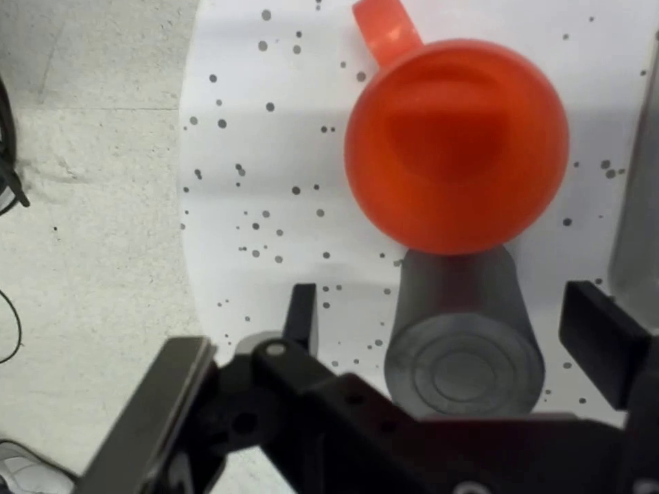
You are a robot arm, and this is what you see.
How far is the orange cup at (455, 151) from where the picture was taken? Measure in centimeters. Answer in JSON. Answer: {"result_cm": 16.1}
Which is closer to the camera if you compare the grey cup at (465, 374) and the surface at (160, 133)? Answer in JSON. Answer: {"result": "grey cup at (465, 374)"}
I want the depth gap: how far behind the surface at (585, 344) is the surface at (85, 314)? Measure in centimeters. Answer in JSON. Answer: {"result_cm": 86.5}
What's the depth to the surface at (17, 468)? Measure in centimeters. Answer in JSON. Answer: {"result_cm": 121.6}
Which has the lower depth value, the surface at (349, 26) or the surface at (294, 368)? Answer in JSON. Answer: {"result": "surface at (294, 368)"}
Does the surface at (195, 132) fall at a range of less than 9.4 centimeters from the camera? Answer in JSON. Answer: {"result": false}
